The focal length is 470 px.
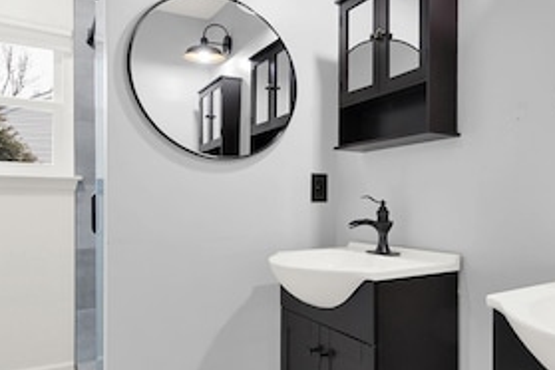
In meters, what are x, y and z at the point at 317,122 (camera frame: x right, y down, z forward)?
(0.21, -0.27, 2.16)

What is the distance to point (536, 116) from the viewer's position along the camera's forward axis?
48.0 inches

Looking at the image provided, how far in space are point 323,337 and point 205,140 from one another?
908mm

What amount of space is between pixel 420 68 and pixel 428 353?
3.05ft

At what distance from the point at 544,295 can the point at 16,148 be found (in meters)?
3.20

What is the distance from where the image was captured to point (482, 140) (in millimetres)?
1393

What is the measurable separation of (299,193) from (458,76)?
35.1 inches

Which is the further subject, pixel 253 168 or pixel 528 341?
pixel 253 168

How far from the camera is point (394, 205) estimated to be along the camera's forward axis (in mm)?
1781

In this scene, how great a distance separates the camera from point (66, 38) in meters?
3.40

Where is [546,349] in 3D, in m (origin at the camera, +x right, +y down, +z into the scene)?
(0.43, 0.26, 0.64)

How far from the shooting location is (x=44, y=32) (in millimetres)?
3344

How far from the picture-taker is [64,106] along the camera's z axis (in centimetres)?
341

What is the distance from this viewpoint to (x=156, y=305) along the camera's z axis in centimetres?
187

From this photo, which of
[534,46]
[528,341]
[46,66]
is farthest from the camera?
[46,66]

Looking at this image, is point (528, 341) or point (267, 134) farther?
point (267, 134)

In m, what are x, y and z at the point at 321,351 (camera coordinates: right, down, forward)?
(0.16, 0.56, 1.53)

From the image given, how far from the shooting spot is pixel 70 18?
3.40 m

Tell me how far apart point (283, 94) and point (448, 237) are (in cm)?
97

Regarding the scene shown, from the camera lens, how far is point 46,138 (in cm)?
338

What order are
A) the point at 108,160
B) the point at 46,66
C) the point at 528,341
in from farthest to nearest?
the point at 46,66
the point at 108,160
the point at 528,341

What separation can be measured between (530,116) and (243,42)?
48.6 inches

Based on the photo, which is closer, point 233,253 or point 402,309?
point 402,309
